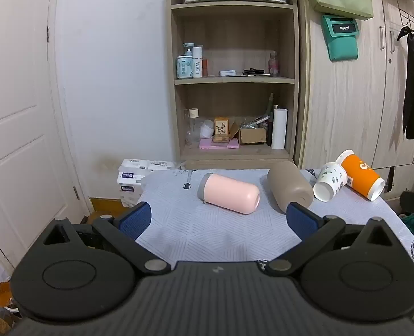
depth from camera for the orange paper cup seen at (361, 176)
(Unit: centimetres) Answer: 40.0 centimetres
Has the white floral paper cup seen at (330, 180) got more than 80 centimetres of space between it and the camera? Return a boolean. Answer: false
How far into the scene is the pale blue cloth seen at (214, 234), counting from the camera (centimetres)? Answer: 35.7 centimetres
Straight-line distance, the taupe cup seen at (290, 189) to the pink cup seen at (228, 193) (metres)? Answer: 0.116 metres
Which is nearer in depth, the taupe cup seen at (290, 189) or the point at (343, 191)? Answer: the taupe cup seen at (290, 189)
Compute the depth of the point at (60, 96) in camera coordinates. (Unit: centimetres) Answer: 105.0 centimetres
